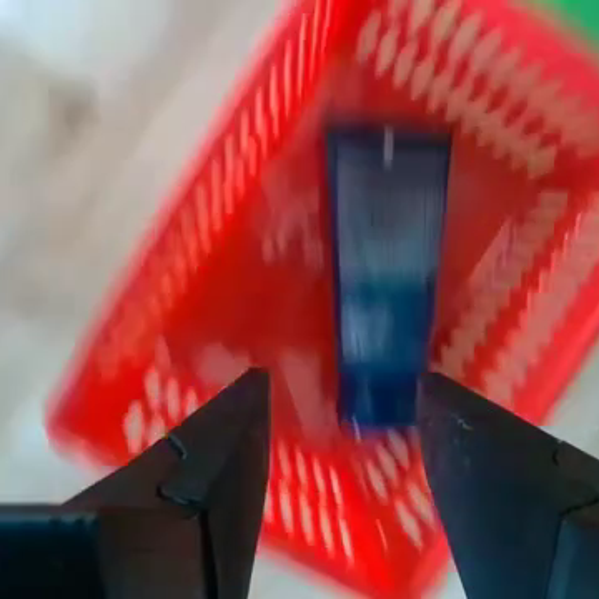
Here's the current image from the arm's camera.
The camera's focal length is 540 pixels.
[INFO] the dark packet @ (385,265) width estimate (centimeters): 3.0
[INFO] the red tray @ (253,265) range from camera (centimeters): 17.8
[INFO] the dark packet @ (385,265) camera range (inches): 6.2
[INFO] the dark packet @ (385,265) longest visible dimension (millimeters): 90
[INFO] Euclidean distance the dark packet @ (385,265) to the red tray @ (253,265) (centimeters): 4.5
